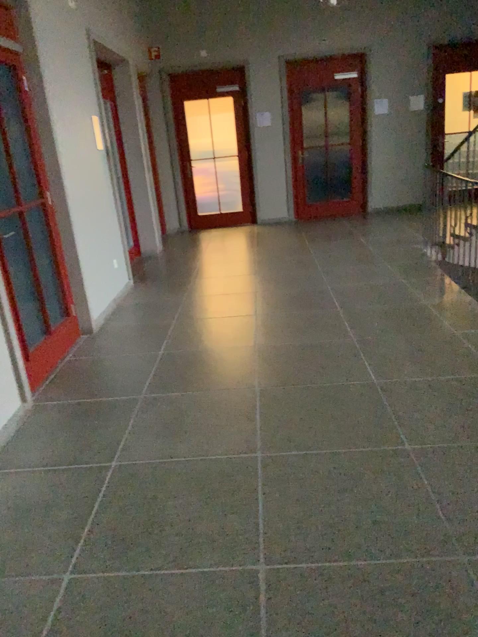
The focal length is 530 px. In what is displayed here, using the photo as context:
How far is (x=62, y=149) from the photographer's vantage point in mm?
4062

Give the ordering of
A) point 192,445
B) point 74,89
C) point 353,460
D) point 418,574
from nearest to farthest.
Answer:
point 418,574
point 353,460
point 192,445
point 74,89

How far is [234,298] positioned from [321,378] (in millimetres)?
1804

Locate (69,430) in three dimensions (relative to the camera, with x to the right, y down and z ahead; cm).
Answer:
(-90, 64, 282)

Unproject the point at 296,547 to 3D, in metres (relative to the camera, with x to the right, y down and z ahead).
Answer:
(0.21, 0.85, 1.90)

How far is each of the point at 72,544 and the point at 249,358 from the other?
178 cm

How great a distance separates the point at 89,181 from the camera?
184 inches

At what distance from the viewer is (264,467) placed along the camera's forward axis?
2375 mm

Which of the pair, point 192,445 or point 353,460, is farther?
point 192,445

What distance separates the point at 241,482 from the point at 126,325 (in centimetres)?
238

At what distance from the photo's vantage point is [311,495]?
2.16 metres

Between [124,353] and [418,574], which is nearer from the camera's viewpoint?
[418,574]

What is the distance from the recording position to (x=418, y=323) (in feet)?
12.7

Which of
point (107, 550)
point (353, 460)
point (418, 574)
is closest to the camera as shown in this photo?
point (418, 574)

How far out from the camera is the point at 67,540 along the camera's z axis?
2039 mm

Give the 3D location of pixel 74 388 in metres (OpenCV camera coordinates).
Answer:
(-1.02, 0.48, 3.31)

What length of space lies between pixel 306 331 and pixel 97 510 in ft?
7.05

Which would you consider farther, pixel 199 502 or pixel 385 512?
pixel 199 502

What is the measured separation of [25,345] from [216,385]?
46.8 inches

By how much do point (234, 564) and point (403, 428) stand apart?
114 centimetres

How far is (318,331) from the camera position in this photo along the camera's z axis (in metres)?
3.88

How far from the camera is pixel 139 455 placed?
2.55 m

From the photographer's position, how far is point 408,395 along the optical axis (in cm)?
288
